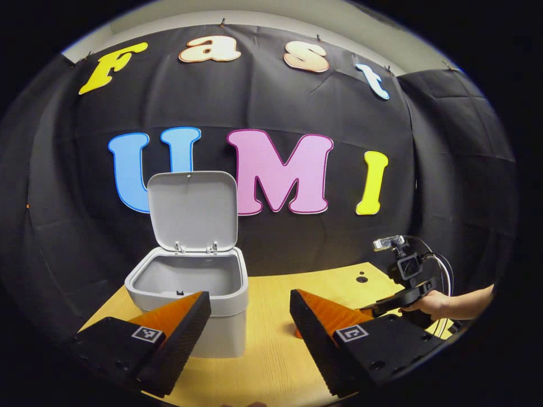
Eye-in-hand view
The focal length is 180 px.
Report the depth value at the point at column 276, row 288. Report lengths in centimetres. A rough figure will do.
About 64 centimetres

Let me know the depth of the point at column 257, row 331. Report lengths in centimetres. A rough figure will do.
About 40 centimetres

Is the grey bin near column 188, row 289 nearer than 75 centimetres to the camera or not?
Yes

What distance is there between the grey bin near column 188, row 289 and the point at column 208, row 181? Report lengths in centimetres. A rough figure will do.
About 34 centimetres

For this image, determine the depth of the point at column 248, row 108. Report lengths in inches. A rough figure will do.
About 20 inches

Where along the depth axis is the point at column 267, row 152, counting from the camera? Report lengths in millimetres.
About 549 millimetres

